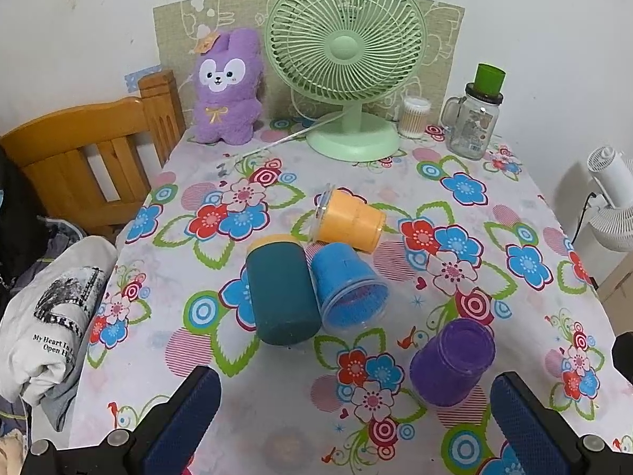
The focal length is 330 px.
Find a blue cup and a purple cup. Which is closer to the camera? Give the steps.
Blue cup: at (339, 277), depth: about 31.2 cm
Purple cup: at (454, 359), depth: about 25.1 cm
Comparison: 25.1 < 31.2
Closer: purple cup
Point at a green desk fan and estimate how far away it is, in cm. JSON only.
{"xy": [345, 33], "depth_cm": 32.9}
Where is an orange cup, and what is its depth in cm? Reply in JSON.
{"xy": [342, 218], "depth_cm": 37.0}
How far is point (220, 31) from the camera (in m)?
0.449
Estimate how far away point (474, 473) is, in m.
0.260
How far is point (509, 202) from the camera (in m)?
0.516
